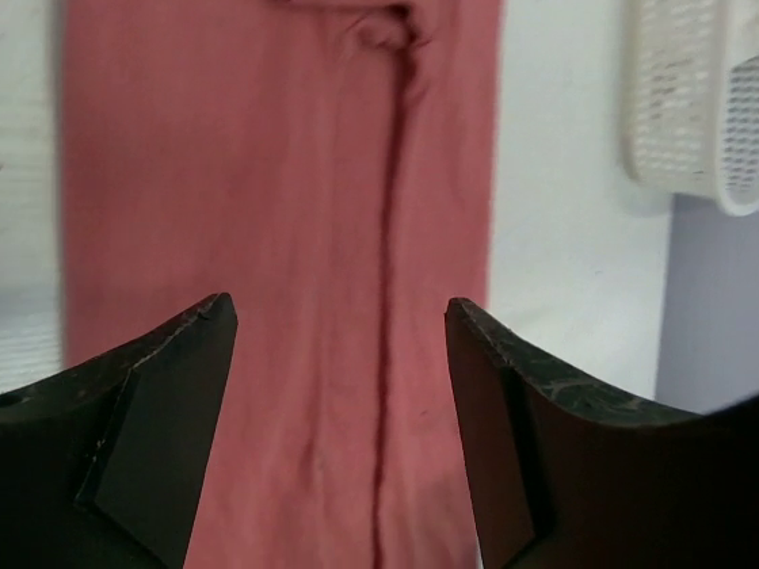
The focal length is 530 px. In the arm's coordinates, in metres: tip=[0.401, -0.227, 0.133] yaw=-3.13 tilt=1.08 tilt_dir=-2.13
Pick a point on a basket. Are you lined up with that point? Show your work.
Basket: pixel (702, 134)
Going straight down, the gripper lands at: (171, 280)
Error right in the image ~ 0.422 m
Error up in the image ~ 0.098 m
Image right, in the arm's axes = (cos(yaw), sin(yaw)) = (cos(-3.13), sin(-3.13)) = (-1.000, -0.012)
Image up, in the arm's axes = (-sin(yaw), cos(yaw)) = (0.012, -1.000)
Move = error right * image right + error up * image up = 0.422 * (-1.000, -0.012) + 0.098 * (0.012, -1.000) = (-0.421, -0.103) m
New position = tip + move = (0.401, -0.227) + (-0.421, -0.103) = (-0.020, -0.330) m
Distance to move = sqrt((-0.421)**2 + (-0.103)**2) = 0.433 m
Lined up (within 0.02 m)? 0.433 >= 0.02, so no
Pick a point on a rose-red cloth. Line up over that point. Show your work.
Rose-red cloth: pixel (278, 80)
Going straight down, the gripper lands at: (171, 280)
Error right in the image ~ 0.052 m
Error up in the image ~ 0.090 m
Image right, in the arm's axes = (cos(yaw), sin(yaw)) = (cos(-3.13), sin(-3.13)) = (-1.000, -0.012)
Image up, in the arm's axes = (-sin(yaw), cos(yaw)) = (0.012, -1.000)
Move = error right * image right + error up * image up = 0.052 * (-1.000, -0.012) + 0.090 * (0.012, -1.000) = (-0.051, -0.091) m
New position = tip + move = (0.401, -0.227) + (-0.051, -0.091) = (0.350, -0.318) m
Distance to move = sqrt((-0.051)**2 + (-0.091)**2) = 0.104 m
Lined up before moving (within 0.02 m)? 0.104 >= 0.02, so no
